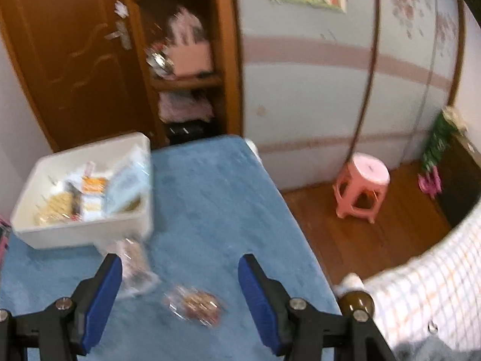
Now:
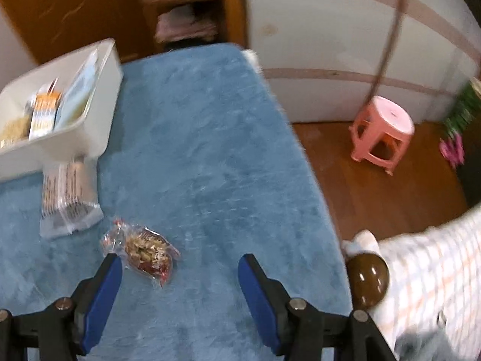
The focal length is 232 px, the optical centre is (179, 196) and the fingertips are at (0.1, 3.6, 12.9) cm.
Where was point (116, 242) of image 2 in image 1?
[175, 300]
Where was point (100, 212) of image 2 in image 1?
[157, 279]
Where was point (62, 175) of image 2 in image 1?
[122, 250]
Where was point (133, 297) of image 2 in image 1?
[189, 338]
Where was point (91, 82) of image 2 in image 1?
[144, 179]
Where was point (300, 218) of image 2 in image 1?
[302, 273]
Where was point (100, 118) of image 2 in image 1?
[148, 206]
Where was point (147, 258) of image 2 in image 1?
[202, 308]
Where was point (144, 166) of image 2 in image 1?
[186, 244]
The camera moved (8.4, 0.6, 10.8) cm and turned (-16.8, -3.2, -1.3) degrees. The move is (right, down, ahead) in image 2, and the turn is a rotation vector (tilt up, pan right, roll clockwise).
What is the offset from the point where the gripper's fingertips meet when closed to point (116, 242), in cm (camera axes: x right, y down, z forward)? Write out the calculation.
In image 1: (175, 300)
Lens distortion: small
Without the rotation = (175, 300) rotated by (16.8, 3.2, 1.3) degrees = (186, 226)
Shift in x = 186 - 116 = 70 px
Pixels from centre = 186 - 179 = 7 px
Depth = (focal length * move right - pixels from centre * move ahead) / shift = (232 * 8.4 - 7 * 10.8) / 70 = (1948.8 - 75.6) / 70 = 1873.2 / 70 = 26.8 cm
Right of the camera ≈ -7.6 cm
Down from the camera ≈ 5.5 cm
Offset = (right, down, depth) - fingertips = (-7.6, 5.5, 26.8) - (0.1, 3.6, 12.9) = (-7.7, 1.9, 13.9) cm
Between the fingers? no
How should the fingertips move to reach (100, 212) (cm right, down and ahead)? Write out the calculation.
In image 1: (157, 279)
Lens distortion: small
Without the rotation = (157, 279) rotated by (16.8, 3.2, 1.3) degrees = (170, 207)
Shift in x = 170 - 100 = 70 px
Pixels from centre = 170 - 179 = -9 px
Depth = (focal length * move right - pixels from centre * move ahead) / shift = (232 * 8.4 - (-9) * 10.8) / 70 = (1948.8 - (-97.2)) / 70 = 2046 / 70 = 29.2 cm
Right of the camera ≈ -10.5 cm
Down from the camera ≈ 2.0 cm
Offset = (right, down, depth) - fingertips = (-10.5, 2.0, 29.2) - (0.1, 3.6, 12.9) = (-10.6, -1.6, 16.3) cm
Between the fingers? no
